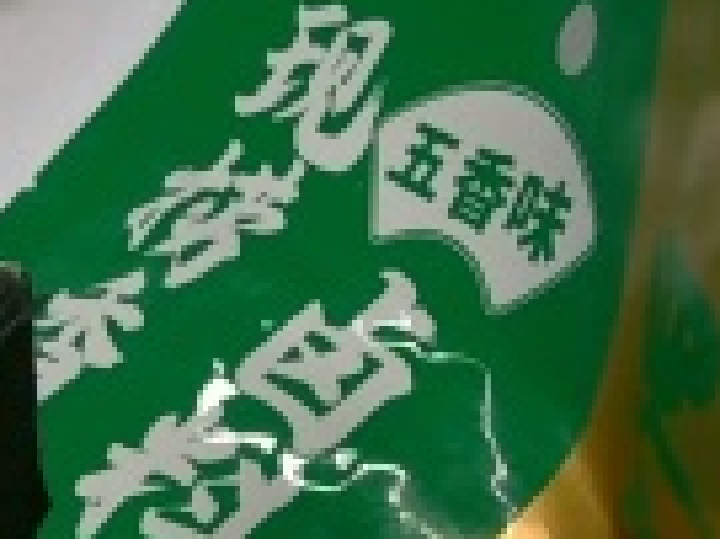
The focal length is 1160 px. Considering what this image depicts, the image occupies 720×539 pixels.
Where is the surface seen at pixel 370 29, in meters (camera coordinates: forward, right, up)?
(0.169, 0.001, 0.034)

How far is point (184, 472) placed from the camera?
0.139 meters

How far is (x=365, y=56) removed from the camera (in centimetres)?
16.7

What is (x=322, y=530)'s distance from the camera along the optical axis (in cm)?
13.1

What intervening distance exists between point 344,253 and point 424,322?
0.052 feet

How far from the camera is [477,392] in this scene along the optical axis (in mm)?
135

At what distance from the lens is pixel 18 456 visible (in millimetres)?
94

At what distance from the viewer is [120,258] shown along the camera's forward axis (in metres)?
0.165

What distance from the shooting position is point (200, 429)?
0.465 feet

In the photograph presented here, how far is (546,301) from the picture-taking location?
0.138 meters

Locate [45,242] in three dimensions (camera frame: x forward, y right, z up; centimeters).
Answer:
(17.5, -4.9, 0.4)

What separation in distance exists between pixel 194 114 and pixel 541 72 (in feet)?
0.178

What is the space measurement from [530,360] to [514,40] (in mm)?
47

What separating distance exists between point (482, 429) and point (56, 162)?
9.1 centimetres

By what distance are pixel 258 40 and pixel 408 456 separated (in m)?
0.076

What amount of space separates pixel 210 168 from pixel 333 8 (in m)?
0.031

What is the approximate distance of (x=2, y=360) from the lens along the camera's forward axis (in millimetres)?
89

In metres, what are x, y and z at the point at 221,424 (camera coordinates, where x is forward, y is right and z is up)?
(0.142, -0.017, -0.019)
